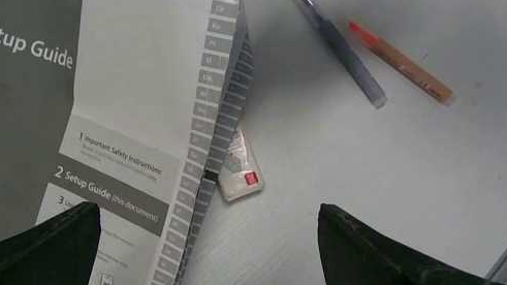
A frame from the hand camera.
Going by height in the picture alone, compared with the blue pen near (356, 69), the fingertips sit lower.
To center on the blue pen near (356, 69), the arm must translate right.
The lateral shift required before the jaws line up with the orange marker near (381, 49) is 14 centimetres right.
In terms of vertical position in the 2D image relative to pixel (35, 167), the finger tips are further down.
